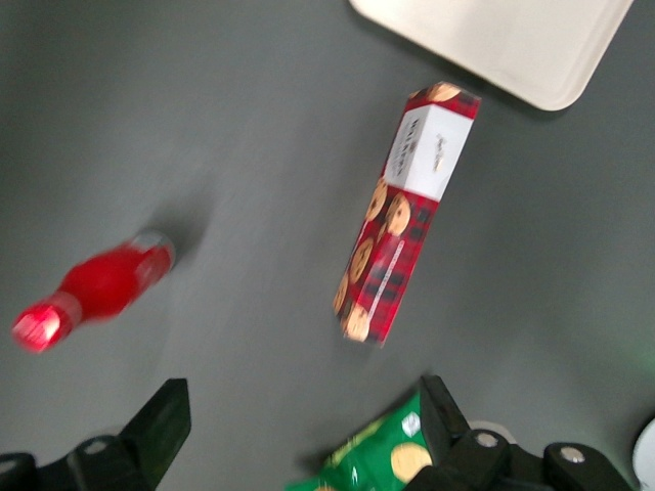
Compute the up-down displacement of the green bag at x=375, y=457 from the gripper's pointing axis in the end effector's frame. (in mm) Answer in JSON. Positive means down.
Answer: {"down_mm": 223}
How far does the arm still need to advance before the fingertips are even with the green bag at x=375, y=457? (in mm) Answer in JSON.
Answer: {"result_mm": 245}
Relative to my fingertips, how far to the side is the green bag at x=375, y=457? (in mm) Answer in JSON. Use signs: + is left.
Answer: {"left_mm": -64}
